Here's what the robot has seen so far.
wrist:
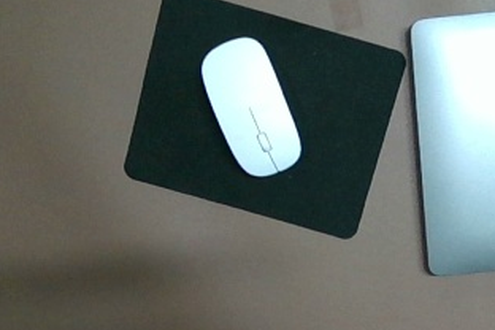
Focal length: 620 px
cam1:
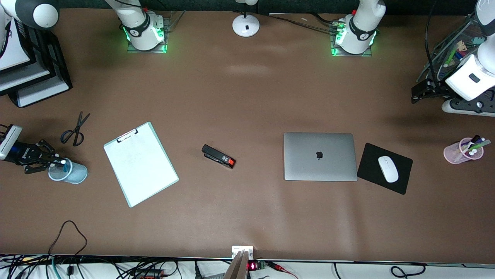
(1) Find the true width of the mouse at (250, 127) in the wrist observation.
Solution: around 6 centimetres
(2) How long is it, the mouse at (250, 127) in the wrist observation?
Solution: around 11 centimetres
